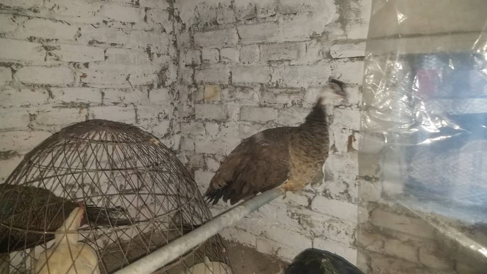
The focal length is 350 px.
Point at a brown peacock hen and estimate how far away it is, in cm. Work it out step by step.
Position in the image: (277, 156)
Edge pixels: (209, 201), (346, 96)
Apparent span = sqrt((346 - 209)^2 + (201 - 96)^2) = 173 px
Physical span: about 68.0 cm
Depth = focal length * physical span / apparent span = 350 * 68.0 / 173 = 137.6 cm
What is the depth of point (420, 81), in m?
1.135
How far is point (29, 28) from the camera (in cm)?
135.5
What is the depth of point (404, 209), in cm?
123.2
